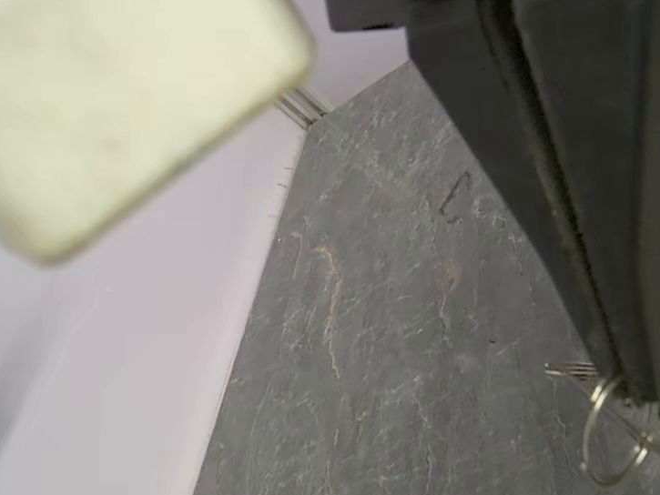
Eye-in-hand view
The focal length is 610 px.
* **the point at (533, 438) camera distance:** 33.7 cm
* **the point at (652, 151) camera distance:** 8.3 cm
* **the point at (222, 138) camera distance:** 5.0 cm
